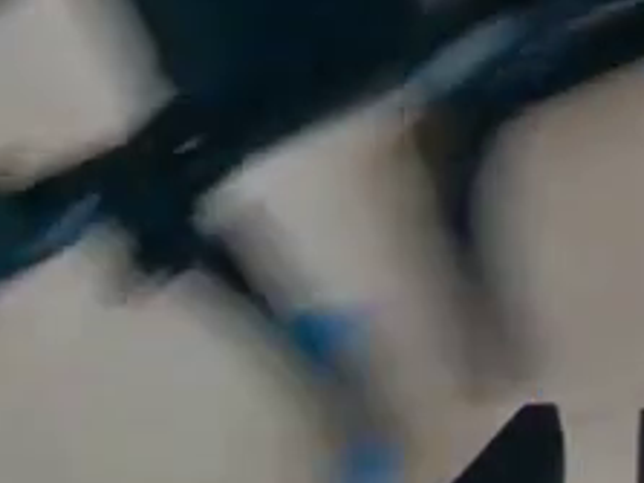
Input: Depth of the spot at 235,108 from the viewer?
A. 18.0 in B. 8.2 in
Output: B.
Input: Guess how far the spot at 183,140 is from the lens.
A. 8.4 in B. 4.2 in C. 33.5 in D. 16.8 in
Output: A.
Input: which of the spot at 125,151 and the spot at 324,464 does the camera see from farther away
A. the spot at 125,151 B. the spot at 324,464
Output: B.
